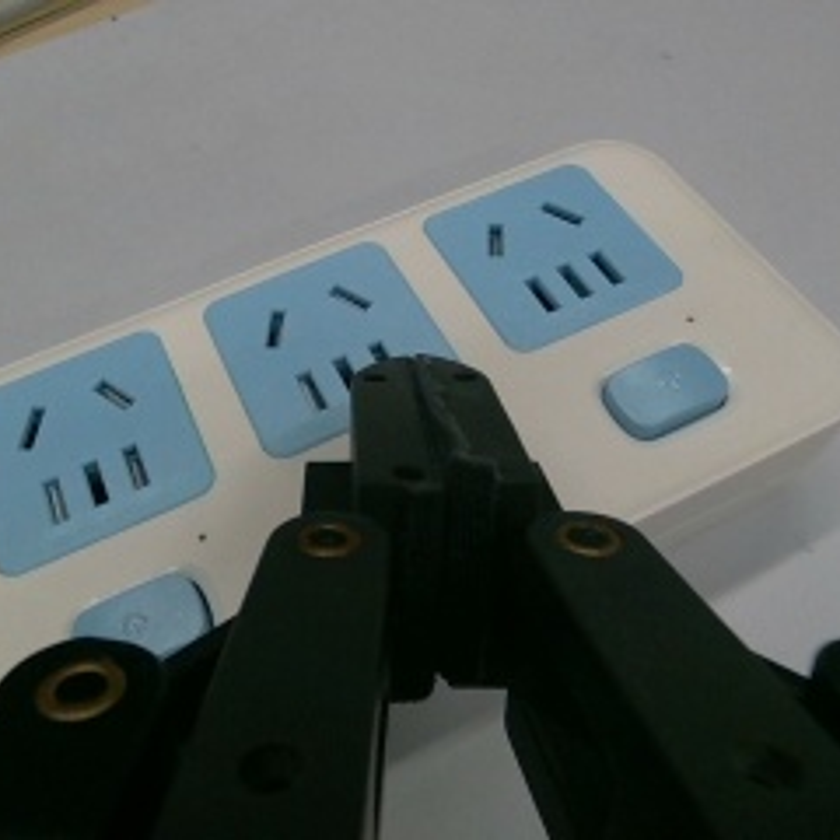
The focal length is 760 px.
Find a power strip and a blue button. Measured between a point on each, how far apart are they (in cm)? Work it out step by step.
Power strip: at (54, 505), depth ≈ 11.3 cm
Blue button: at (666, 390), depth ≈ 11.3 cm
Offset across the image ≈ 9.3 cm
Depth offset = 11.3 - 11.3 = 0.0 cm
Distance = sqrt(offset across the image^2 + depth offset^2) = sqrt(9.3^2 + 0.0^2) = 9.3 cm
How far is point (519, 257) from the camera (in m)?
0.130
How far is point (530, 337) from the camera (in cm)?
12.2
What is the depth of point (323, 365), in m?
0.122
